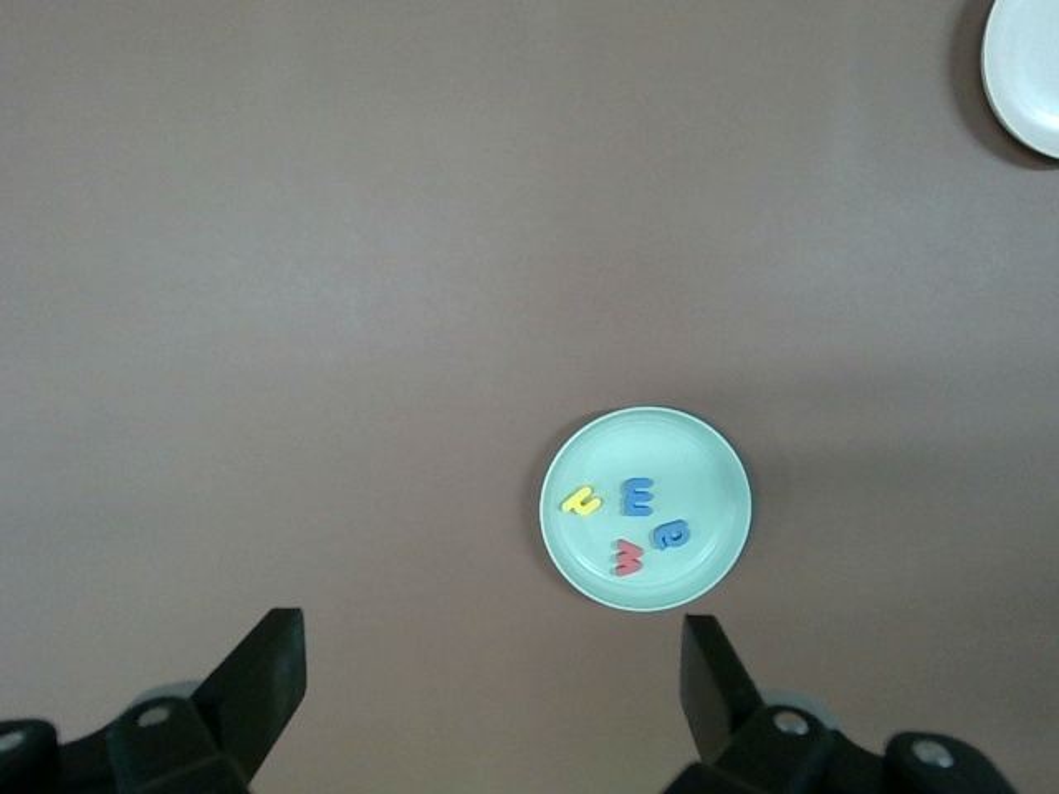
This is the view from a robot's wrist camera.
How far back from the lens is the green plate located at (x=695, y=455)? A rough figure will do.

62 cm

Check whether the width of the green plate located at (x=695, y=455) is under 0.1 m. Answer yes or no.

No

